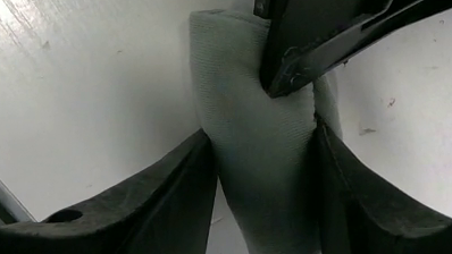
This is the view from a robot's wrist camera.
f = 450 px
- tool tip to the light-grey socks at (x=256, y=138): 1.5 centimeters.
